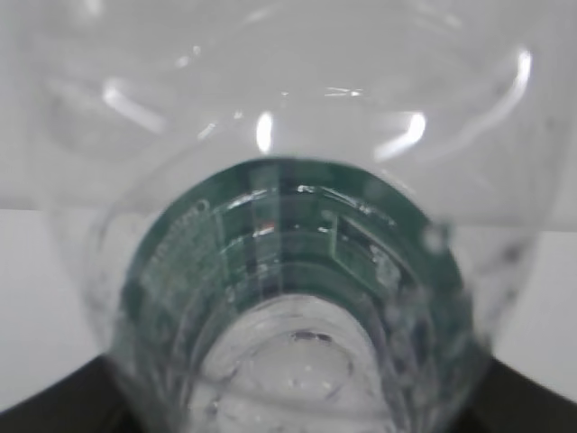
Q: distance camera the spot at pixel (22,239)
Roughly is fine. Reply in plain English.
A: From where the picture was taken, the spot at pixel (22,239) is about 17 inches away.
Q: Which one is closer up, the spot at pixel (32,386) or the spot at pixel (552,208)? Reply in plain English.
A: When the spot at pixel (32,386) and the spot at pixel (552,208) are compared by distance to the camera, the closer is the spot at pixel (32,386).
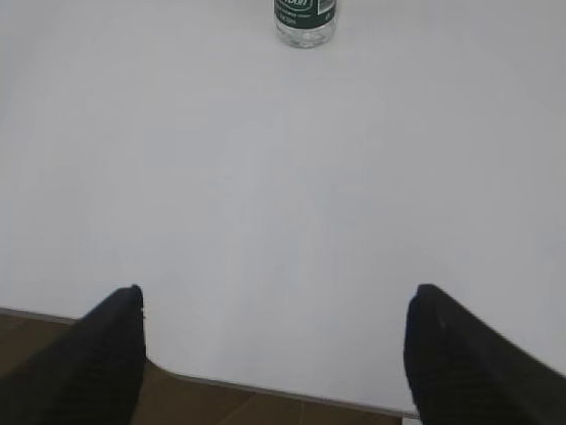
Q: distance camera the brown floor at (254,420)
Roughly is fine. Reply in plain English.
A: From where the picture was taken, the brown floor at (254,420) is about 40 inches away.
Q: Which one is closer up, the spot at pixel (221,325) or the spot at pixel (113,353)? Reply in plain English.
A: When the spot at pixel (221,325) and the spot at pixel (113,353) are compared by distance to the camera, the closer is the spot at pixel (113,353).
